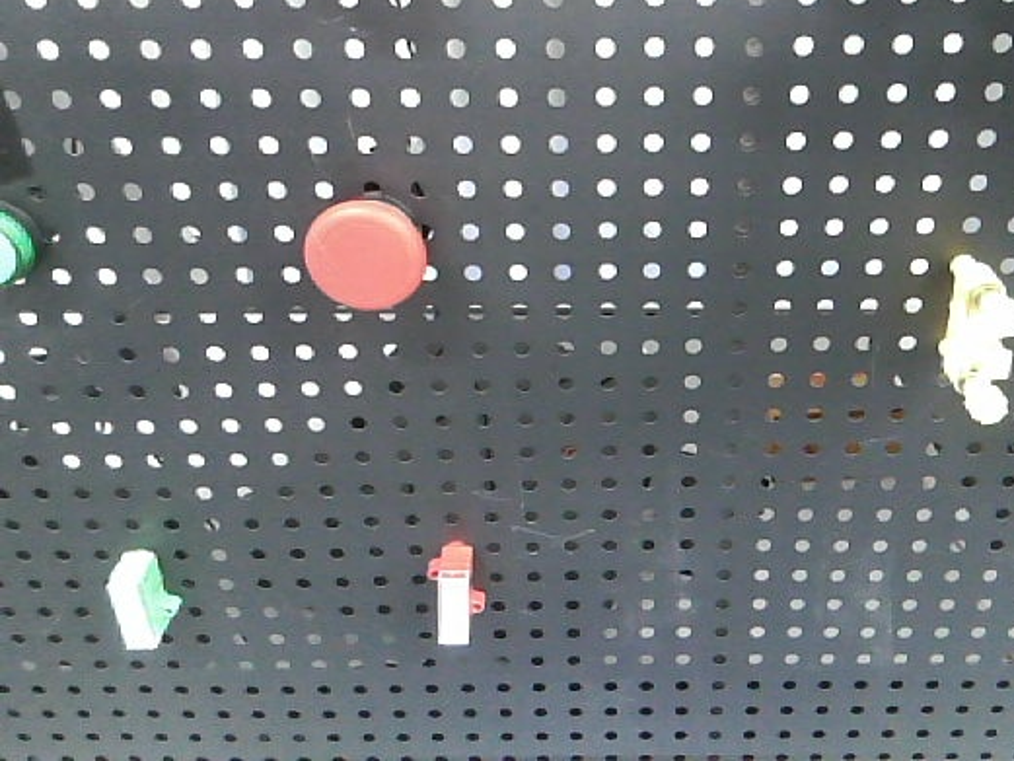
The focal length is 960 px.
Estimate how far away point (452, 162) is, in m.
0.32
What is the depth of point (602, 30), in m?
0.30
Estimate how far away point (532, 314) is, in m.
0.35
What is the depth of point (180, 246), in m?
0.33
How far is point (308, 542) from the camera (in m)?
0.39
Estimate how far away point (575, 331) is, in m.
0.35
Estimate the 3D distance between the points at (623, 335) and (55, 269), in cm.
20.1
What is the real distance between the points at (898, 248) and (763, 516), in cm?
12.4
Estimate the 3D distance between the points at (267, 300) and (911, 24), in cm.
23.9
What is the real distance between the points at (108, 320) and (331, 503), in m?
0.11
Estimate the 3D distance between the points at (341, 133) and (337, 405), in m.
0.11
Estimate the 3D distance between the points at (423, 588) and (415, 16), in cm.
23.6
